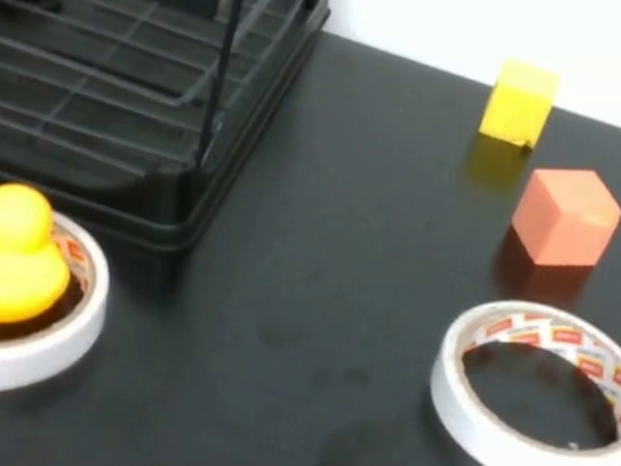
Straight-line distance, pixel (128, 119) to the tape roll @ (545, 394), in centimetres? Answer: As the crow flies, pixel (128, 119) to the tape roll @ (545, 394) is 24.4 centimeters.
what is distance between pixel (351, 356) and pixel (313, 231)
Use centimetres. Answer: A string stretched from pixel (351, 356) to pixel (313, 231) would measure 8.5 centimeters.
the depth at the tape roll @ (545, 394), in centimetres? Answer: The z-distance from the camera to the tape roll @ (545, 394) is 42.3 centimeters.
Can you tell how far pixel (351, 356) is from the camera, in centimetres? Answer: Pixel (351, 356) has a depth from the camera of 41.4 centimeters.
Could you work out the distance between pixel (354, 130) and pixel (125, 180), in centimetres? Answer: The actual distance between pixel (354, 130) and pixel (125, 180) is close to 17.1 centimeters.
What is the depth value of pixel (485, 394), in centimetres? Answer: Seen from the camera, pixel (485, 394) lies at a depth of 41.4 centimeters.
Is pixel (128, 119) in excess of 28 centimeters from the lens? Answer: Yes
